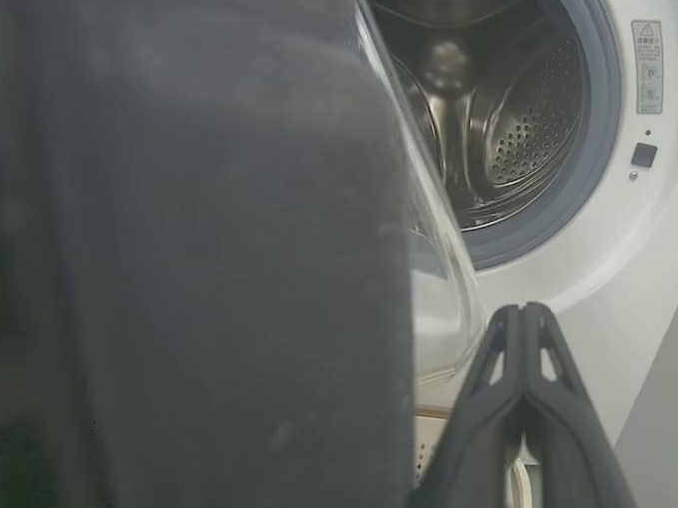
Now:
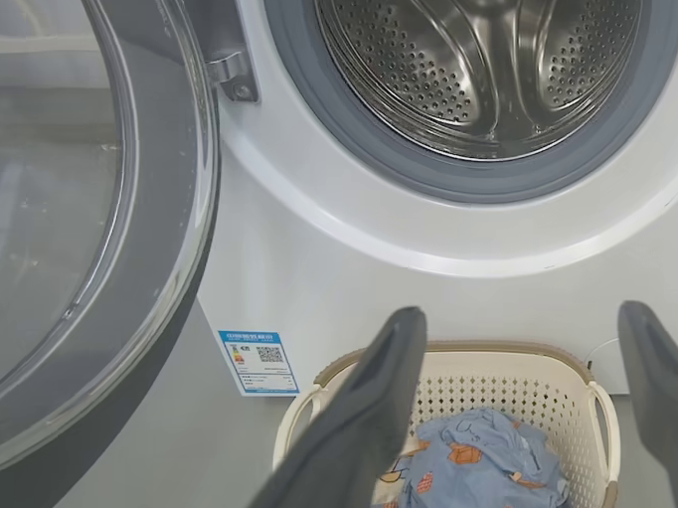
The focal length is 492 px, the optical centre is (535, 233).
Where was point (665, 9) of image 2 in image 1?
[602, 125]
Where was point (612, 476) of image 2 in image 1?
out of view
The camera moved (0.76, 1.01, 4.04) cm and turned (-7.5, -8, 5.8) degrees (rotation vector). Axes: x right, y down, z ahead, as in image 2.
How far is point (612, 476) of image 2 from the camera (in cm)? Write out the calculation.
In image 1: out of view, so can't triangulate
Depth ≈ 40.7 cm
